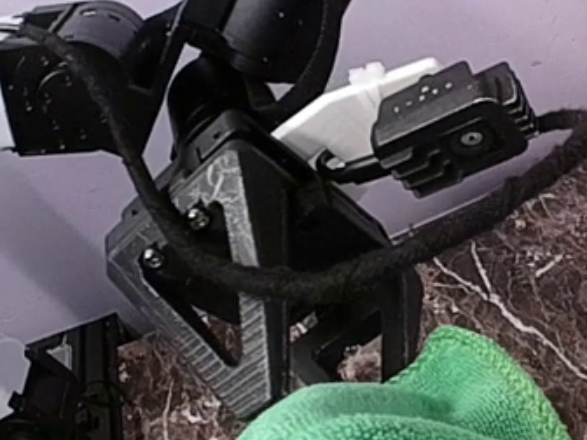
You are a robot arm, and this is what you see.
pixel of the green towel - (x=463, y=437)
